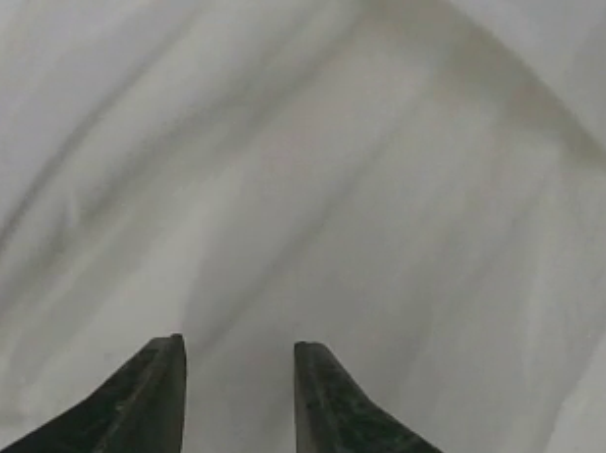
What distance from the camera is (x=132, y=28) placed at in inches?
6.87

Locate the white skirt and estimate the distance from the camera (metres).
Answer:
(281, 83), 0.176 metres

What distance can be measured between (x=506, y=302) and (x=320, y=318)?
0.044 m

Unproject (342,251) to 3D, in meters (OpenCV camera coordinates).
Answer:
(0.009, 0.006, 0.181)

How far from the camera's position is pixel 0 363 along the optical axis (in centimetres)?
19.3

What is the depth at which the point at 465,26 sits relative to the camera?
17.4 centimetres

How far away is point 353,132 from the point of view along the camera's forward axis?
17.8 cm

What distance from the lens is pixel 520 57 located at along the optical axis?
0.565ft

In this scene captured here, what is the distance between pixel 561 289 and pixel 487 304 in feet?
0.058

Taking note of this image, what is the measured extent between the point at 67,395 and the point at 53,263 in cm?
3.5

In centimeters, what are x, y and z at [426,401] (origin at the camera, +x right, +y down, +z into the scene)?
(3.0, 4.3, 18.7)

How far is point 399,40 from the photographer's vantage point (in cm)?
17.6

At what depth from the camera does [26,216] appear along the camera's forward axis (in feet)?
0.591

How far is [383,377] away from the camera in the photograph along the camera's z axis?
0.612 ft

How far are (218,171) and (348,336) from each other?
0.050 m
